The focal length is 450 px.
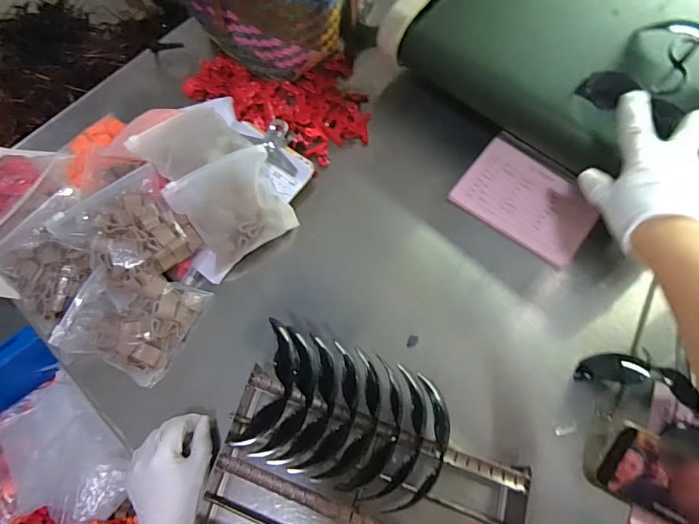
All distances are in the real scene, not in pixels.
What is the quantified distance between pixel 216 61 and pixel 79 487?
690 mm

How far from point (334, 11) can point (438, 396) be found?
0.562 metres

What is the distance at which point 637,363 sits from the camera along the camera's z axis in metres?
0.548

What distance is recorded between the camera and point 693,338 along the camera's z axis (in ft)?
1.106

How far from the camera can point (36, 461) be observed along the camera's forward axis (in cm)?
66.8

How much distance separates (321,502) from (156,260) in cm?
33.6

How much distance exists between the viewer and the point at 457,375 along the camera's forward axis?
0.742 m

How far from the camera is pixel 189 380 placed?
56.8 centimetres

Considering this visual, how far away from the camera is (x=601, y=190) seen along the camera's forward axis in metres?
0.465

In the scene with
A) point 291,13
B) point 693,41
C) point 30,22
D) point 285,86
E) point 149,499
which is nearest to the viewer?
point 149,499

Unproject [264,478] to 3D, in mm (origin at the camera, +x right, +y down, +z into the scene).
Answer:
(-89, 222, 460)

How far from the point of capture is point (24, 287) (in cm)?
53.8

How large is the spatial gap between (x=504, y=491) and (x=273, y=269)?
377 mm

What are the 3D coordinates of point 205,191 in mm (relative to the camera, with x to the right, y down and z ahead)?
(-186, -92, 568)

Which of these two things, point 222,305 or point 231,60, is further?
point 231,60

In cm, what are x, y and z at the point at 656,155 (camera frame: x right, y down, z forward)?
(28.4, -10.0, 43.8)

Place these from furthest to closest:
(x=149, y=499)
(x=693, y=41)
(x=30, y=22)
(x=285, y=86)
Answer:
(x=30, y=22), (x=285, y=86), (x=693, y=41), (x=149, y=499)

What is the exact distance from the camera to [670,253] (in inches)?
14.27

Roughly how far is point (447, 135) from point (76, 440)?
72.1 cm

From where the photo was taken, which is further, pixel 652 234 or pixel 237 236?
pixel 237 236

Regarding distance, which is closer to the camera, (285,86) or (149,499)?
(149,499)

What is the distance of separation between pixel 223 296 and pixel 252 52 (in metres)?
0.371

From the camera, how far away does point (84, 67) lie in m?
1.068
